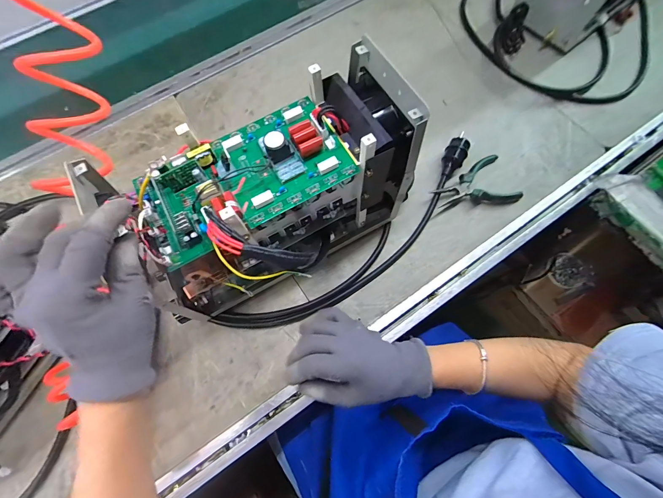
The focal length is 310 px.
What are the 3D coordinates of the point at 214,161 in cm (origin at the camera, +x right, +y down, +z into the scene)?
(-13.3, -9.9, 35.6)

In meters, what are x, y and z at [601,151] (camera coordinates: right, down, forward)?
(0.477, -0.173, 0.552)

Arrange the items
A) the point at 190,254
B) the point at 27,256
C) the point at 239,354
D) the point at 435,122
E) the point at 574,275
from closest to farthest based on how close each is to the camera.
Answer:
the point at 27,256
the point at 190,254
the point at 239,354
the point at 435,122
the point at 574,275

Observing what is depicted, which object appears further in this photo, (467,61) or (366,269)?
(467,61)

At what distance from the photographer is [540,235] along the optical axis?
0.669 meters

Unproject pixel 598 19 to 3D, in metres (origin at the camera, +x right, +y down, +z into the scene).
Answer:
(0.572, -0.493, 0.670)

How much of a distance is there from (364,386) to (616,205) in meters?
0.521

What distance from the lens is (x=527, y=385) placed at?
376 millimetres

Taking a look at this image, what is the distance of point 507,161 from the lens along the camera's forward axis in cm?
57.7

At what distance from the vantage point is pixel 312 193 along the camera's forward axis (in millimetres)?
342

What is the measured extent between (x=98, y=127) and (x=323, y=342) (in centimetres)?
64.6

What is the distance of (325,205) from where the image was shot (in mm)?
405

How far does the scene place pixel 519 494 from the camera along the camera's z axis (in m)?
0.224

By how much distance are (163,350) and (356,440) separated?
12.65 inches

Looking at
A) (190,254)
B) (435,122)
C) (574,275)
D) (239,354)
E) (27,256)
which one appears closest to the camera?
(27,256)

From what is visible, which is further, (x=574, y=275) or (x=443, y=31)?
(x=574, y=275)

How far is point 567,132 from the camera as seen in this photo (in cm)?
57.8

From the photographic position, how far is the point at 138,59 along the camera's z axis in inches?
27.13

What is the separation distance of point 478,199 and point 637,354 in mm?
313

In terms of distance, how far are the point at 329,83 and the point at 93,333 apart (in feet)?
1.139

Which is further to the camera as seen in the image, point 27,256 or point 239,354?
point 239,354

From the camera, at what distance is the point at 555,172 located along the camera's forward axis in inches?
22.12

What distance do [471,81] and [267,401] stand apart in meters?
0.697
